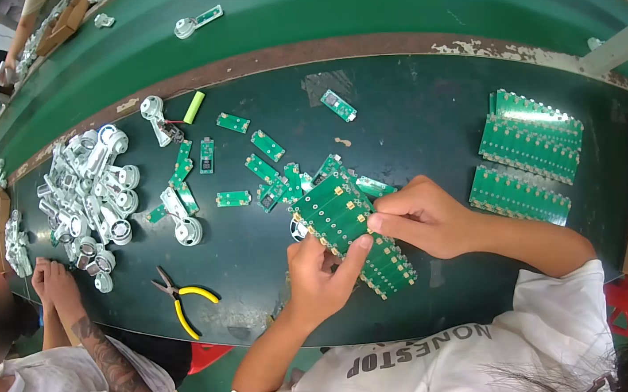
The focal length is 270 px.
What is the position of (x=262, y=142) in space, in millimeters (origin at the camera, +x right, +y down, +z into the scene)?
(-69, -72, 356)

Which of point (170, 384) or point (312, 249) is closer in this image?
point (312, 249)

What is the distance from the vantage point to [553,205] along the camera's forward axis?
0.921 ft

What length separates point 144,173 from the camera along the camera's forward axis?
1.283 ft

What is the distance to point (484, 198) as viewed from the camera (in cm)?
30.6

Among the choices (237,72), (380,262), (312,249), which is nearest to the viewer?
(312,249)

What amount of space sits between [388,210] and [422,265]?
0.145m

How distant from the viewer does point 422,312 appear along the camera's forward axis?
323 millimetres

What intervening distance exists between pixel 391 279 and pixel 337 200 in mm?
136

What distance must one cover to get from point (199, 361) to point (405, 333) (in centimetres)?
68.5

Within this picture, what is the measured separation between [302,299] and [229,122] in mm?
257

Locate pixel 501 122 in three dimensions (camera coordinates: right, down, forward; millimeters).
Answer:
(239, -100, 284)

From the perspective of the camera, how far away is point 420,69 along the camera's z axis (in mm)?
328

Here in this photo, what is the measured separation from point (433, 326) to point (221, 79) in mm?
474

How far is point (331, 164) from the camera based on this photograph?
13.33 inches

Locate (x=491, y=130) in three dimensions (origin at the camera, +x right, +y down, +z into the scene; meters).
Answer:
(0.223, -0.087, 0.288)

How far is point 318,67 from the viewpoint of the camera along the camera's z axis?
35.0cm

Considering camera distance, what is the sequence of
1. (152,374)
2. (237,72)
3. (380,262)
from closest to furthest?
(380,262)
(237,72)
(152,374)

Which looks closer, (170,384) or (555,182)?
(555,182)

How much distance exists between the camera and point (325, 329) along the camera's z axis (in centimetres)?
34.0

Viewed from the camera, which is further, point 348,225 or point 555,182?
point 555,182

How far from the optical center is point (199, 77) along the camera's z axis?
1.236 ft

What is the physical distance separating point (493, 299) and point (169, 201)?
1.610 ft
